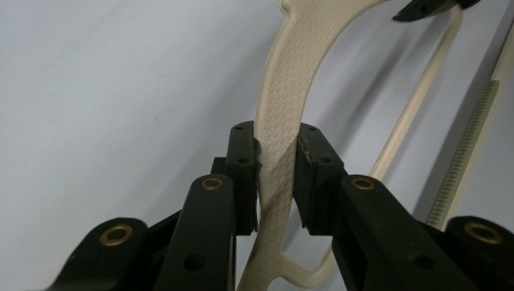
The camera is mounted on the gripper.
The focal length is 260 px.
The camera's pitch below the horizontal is 75 degrees.
